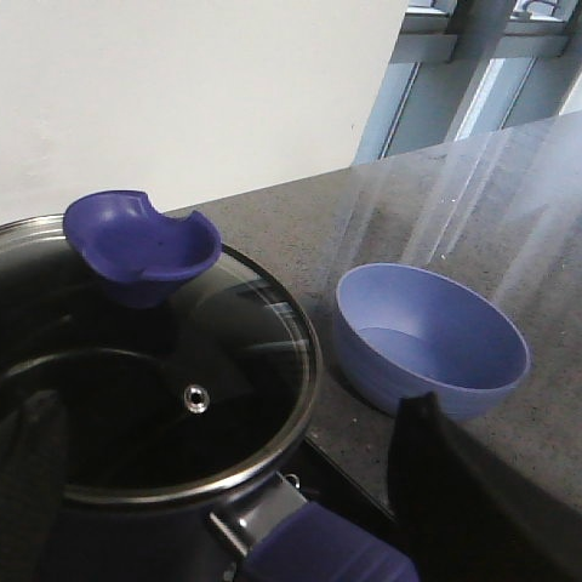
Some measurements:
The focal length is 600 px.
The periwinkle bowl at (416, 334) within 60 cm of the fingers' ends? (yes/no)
Yes.
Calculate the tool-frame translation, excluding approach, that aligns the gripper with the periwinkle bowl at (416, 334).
Right by 16.0 cm and down by 16.0 cm.
